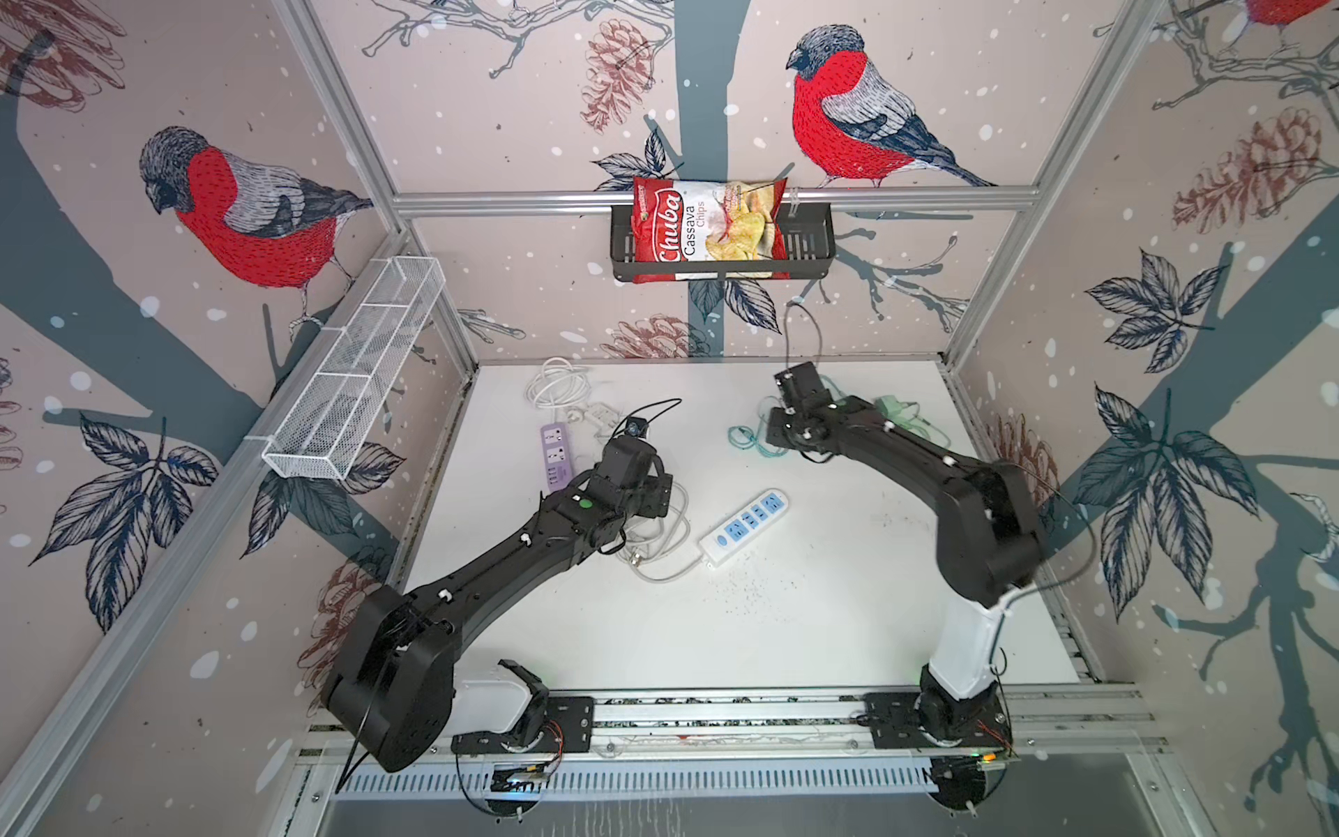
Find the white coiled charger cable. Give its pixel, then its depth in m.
(566, 385), 1.195 m
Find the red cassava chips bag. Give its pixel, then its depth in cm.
(673, 219), 90.9 cm
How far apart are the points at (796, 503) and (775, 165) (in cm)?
64.4
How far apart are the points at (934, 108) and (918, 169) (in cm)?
10.3
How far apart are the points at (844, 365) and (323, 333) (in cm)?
107.2
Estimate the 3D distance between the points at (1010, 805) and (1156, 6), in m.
1.150
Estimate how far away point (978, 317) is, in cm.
118.3
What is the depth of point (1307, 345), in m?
0.557
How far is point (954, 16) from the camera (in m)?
1.274
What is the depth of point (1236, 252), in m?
0.618
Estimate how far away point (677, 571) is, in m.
0.898
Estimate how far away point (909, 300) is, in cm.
117.8
